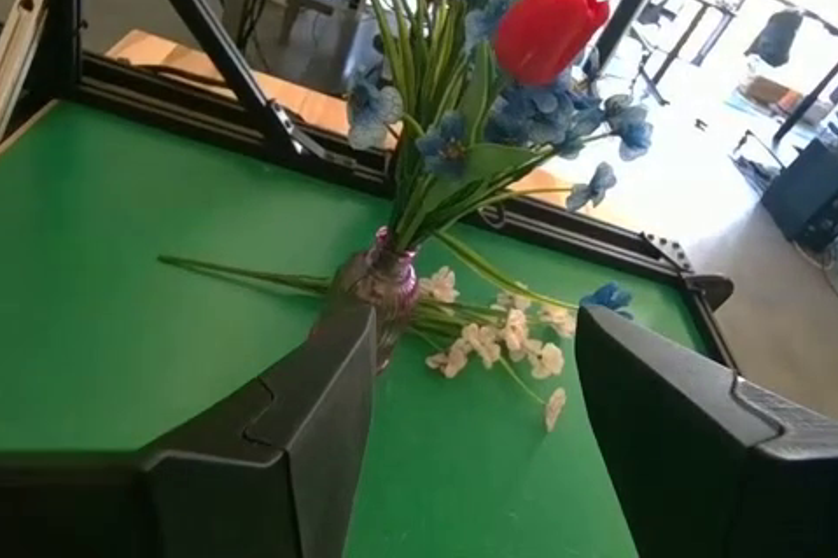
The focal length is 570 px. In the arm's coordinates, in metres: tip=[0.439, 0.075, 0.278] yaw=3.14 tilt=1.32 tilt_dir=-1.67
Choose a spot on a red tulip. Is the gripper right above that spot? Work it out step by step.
Red tulip: at (550, 25)
Where the gripper would land: below the image
Gap right in the image: about 0.022 m
Gap up in the image: about 0.138 m
Image right, in the arm's axes = (cos(yaw), sin(yaw)) = (cos(3.14), sin(3.14)) = (-1.000, 0.002)
Image up, in the arm's axes = (-sin(yaw), cos(yaw)) = (-0.002, -1.000)
Move = gap right * image right + gap up * image up = 0.022 * (-1.000, 0.002) + 0.138 * (-0.002, -1.000) = (-0.022, -0.138) m
Target = tip + move = (0.439, 0.075) + (-0.022, -0.138) = (0.417, -0.063) m
Length of the move = sqrt((-0.022)^2 + (-0.138)^2) = 0.140 m
Lined up (within 0.02 m)? 0.140 >= 0.02, so no
